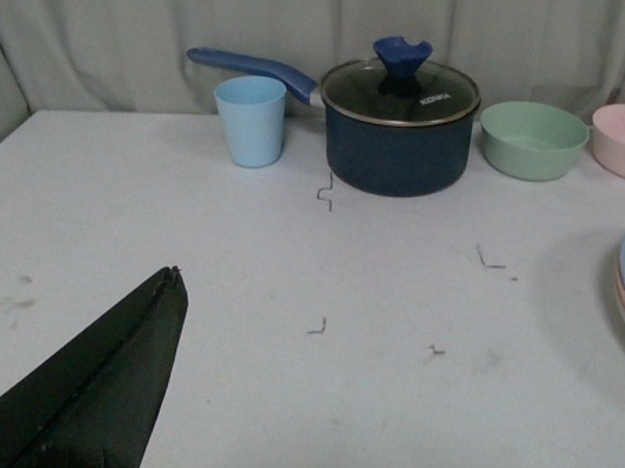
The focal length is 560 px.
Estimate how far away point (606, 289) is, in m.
0.464
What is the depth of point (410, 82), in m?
0.579
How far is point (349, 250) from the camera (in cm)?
50.6
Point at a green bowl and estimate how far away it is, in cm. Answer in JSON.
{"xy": [538, 154], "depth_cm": 58.5}
